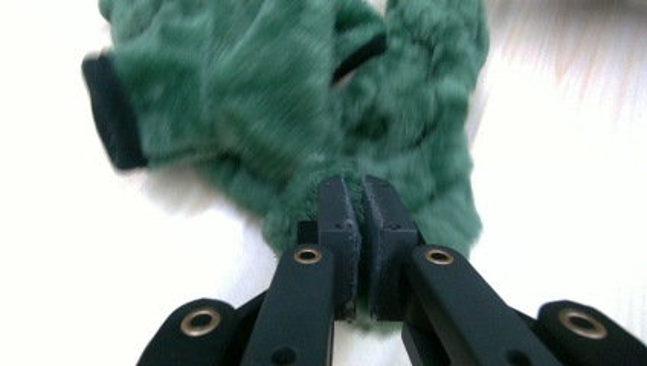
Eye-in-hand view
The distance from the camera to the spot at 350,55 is 15 cm.
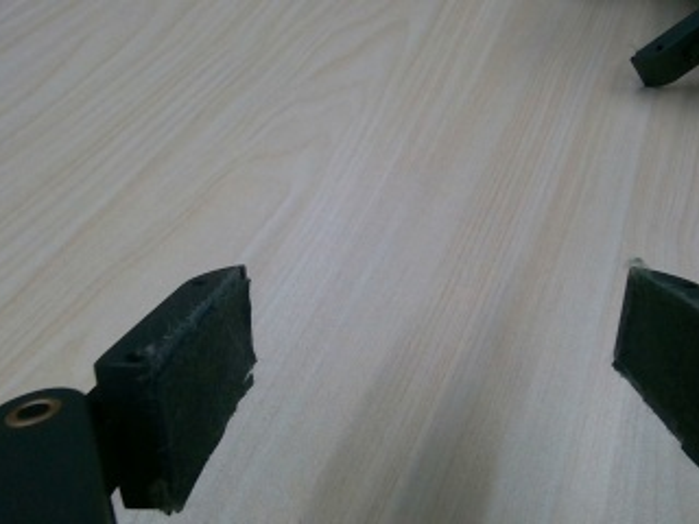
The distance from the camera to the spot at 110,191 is 20 cm.
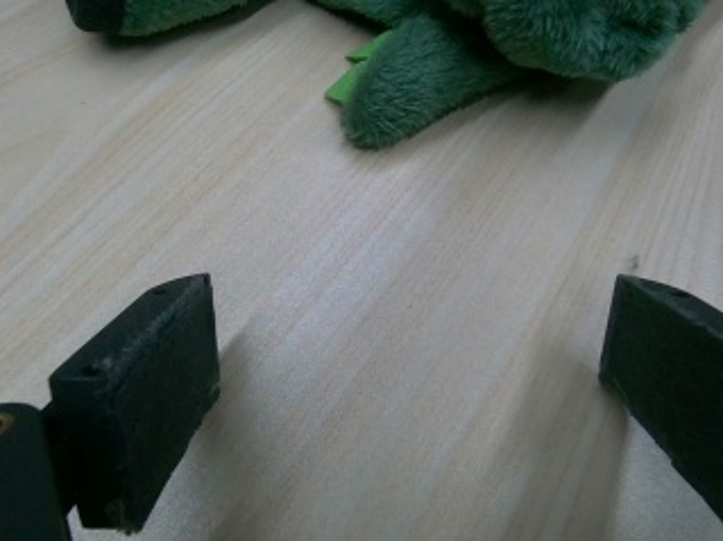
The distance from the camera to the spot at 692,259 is 12 cm.
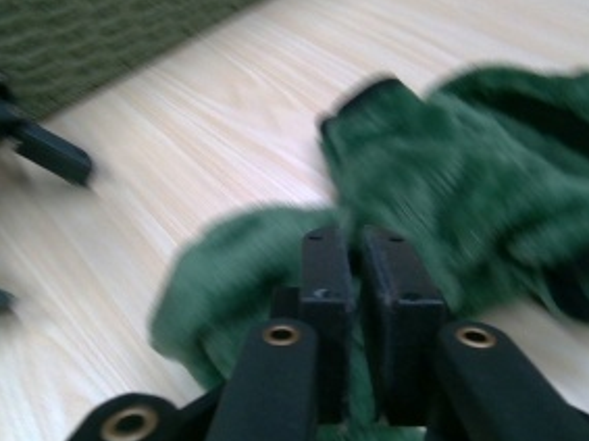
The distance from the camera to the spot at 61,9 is 28 cm.
